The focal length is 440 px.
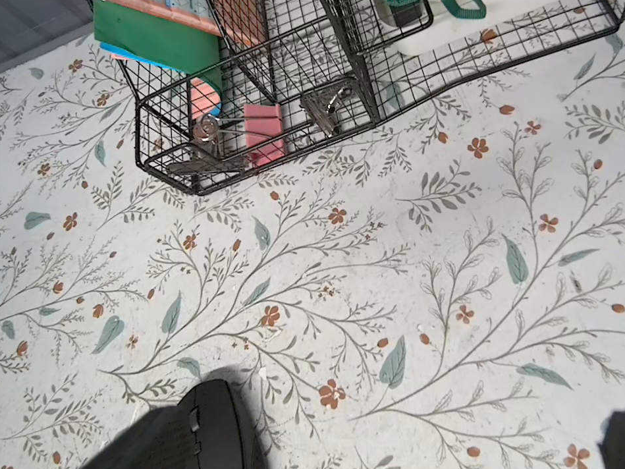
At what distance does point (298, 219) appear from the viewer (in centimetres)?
39.7

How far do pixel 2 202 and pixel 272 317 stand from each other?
1.163 feet

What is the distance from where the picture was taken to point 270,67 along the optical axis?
0.45m

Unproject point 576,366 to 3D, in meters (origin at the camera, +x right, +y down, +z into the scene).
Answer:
(0.175, 0.083, 0.276)

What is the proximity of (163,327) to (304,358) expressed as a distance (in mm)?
133

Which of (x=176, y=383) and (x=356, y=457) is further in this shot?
(x=176, y=383)

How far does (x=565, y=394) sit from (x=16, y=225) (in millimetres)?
541

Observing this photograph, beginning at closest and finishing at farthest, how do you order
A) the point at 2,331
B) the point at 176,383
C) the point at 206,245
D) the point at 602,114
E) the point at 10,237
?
the point at 602,114 → the point at 176,383 → the point at 206,245 → the point at 2,331 → the point at 10,237

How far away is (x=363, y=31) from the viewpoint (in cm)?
42.5

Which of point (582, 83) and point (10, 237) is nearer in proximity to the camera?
point (582, 83)

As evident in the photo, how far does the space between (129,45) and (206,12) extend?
8.9 centimetres

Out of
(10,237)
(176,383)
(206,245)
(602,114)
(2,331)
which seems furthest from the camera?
(10,237)

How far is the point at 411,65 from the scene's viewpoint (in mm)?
392

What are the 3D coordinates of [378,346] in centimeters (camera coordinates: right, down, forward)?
(5.1, 7.6, 33.7)

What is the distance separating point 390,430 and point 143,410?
0.668 ft

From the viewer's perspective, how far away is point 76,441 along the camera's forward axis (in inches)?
16.56

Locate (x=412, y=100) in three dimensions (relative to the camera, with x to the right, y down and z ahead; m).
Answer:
(0.091, -0.114, 0.383)

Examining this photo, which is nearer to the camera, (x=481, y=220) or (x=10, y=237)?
(x=481, y=220)

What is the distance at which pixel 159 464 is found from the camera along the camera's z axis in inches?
3.89

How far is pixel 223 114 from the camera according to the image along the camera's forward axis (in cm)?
46.1

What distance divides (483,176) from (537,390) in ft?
0.50

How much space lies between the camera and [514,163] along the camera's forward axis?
0.33 meters

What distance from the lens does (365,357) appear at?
1.114 feet
